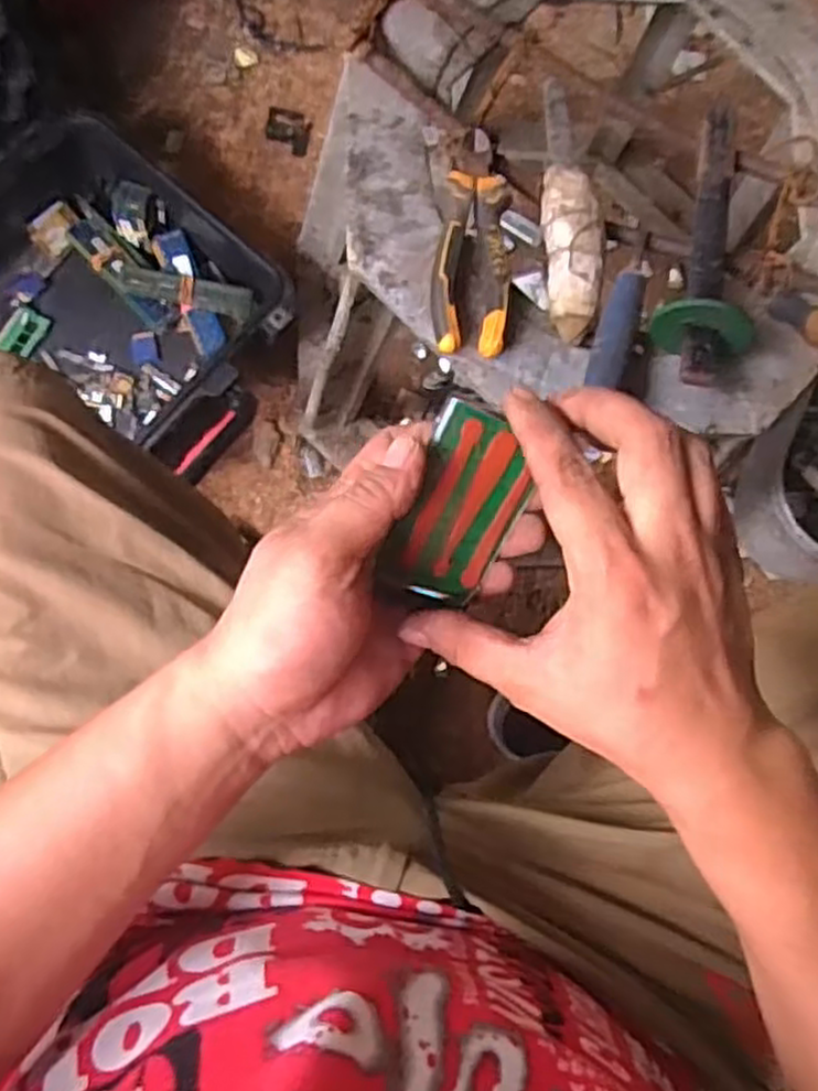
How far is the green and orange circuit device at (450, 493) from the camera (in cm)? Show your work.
Edges: (503, 417), (422, 601)
True span parallel to the image plane: about 7.9 cm
Apparent span = sqrt((503 - 422)^2 + (601 - 417)^2) = 201 px
Focal length: about 820 px
Distance = focal length * true span / apparent span = 820 * 7.9 / 201 = 32.2 cm
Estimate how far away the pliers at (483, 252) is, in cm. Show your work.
Edges: (474, 128), (458, 351)
True span parallel to the image plane: about 14.6 cm
Apparent span = sqrt((474 - 458)^2 + (351 - 128)^2) = 224 px
Distance = focal length * true span / apparent span = 820 * 14.6 / 224 = 53.4 cm
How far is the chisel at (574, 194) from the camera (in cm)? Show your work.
Edges: (564, 89), (564, 342)
True span parallel to the image plane: about 17.4 cm
Apparent span = 342 - 89 = 253 px
Distance = focal length * true span / apparent span = 820 * 17.4 / 253 = 56.4 cm
